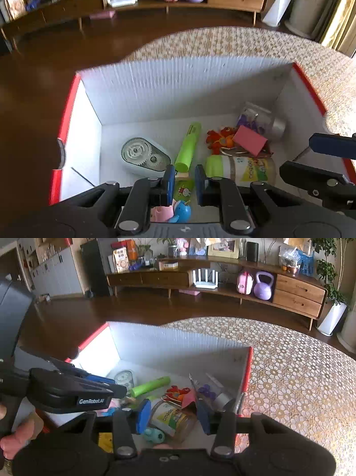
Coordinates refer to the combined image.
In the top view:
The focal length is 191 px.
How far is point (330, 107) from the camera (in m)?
0.32
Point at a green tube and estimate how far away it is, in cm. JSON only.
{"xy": [188, 145], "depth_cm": 22.6}
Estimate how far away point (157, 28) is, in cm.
136.0
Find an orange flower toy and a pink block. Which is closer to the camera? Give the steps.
Orange flower toy: at (220, 138), depth ≈ 25.4 cm
Pink block: at (250, 140), depth ≈ 22.8 cm
Compare the depths: 22.8 < 25.4
Answer: pink block
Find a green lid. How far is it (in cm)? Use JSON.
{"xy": [214, 166], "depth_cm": 20.1}
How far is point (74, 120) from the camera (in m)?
0.17
